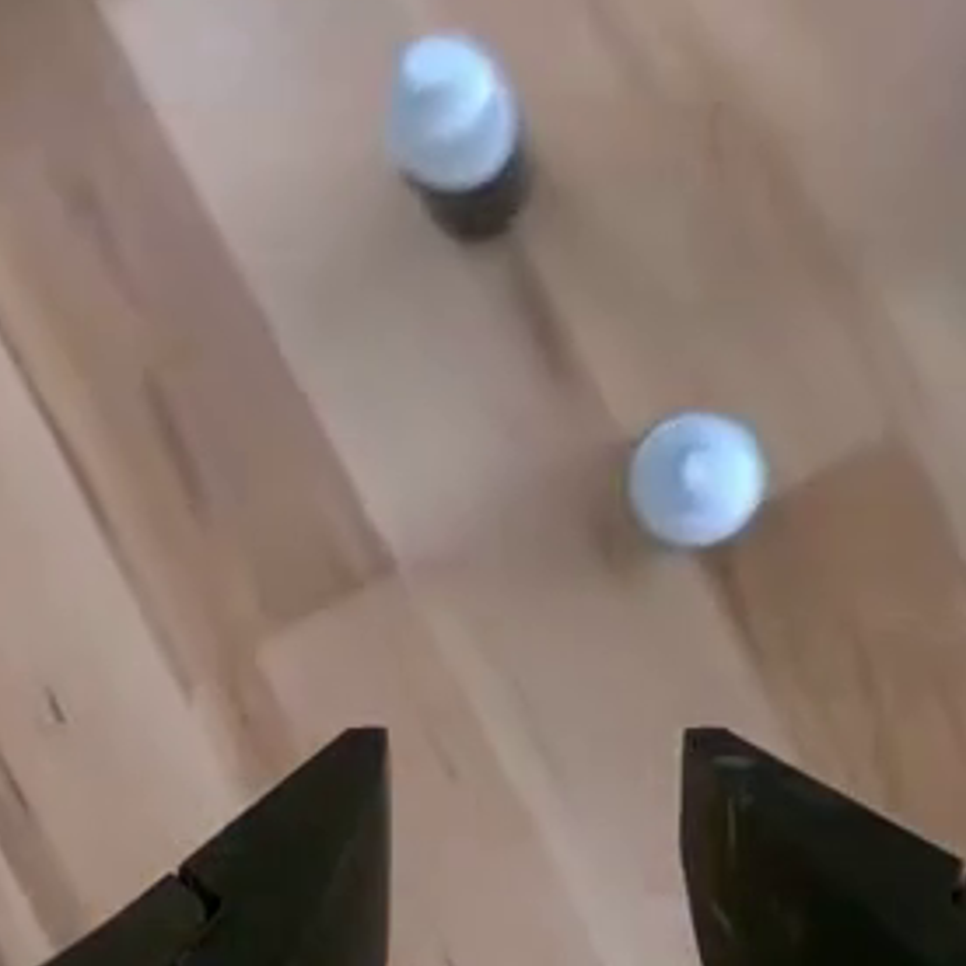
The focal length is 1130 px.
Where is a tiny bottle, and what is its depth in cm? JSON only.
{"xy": [456, 117], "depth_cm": 14.5}
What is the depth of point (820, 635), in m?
0.177
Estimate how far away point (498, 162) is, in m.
0.157
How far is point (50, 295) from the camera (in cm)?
19.8
